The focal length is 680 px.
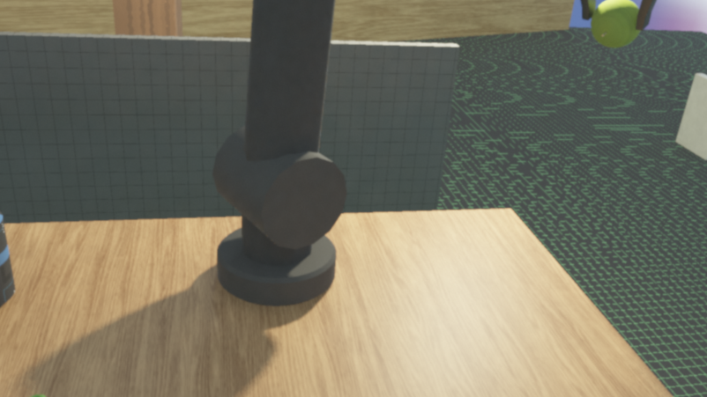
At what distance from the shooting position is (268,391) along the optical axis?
0.60 metres

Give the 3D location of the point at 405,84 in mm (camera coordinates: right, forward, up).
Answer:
(90, 1193, 201)

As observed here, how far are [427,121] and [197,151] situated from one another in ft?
1.34

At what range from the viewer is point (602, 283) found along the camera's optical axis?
1985 mm

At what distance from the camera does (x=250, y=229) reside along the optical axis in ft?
2.34

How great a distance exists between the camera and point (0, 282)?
2.199ft

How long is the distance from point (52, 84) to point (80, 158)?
128 millimetres

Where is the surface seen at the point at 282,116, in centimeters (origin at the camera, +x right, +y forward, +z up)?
(-6.8, 65.3, 7.8)

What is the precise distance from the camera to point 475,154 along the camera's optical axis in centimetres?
283.4

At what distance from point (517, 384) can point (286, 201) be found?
0.28 m

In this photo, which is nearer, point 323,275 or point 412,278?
point 323,275

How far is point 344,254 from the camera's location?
0.82 m

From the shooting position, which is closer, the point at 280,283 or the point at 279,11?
the point at 279,11

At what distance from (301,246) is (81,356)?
0.749 ft

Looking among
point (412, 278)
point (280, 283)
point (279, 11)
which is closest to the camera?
point (279, 11)

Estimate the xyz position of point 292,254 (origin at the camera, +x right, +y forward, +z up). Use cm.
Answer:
(-6.5, 72.2, -6.0)

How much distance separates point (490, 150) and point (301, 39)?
2344 millimetres

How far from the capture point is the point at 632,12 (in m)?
0.93

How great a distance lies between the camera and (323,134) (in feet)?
3.95

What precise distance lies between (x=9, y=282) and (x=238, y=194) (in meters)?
0.24

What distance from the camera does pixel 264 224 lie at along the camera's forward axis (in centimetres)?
66.3

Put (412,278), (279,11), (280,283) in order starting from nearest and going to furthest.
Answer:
(279,11), (280,283), (412,278)

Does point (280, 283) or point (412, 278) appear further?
point (412, 278)
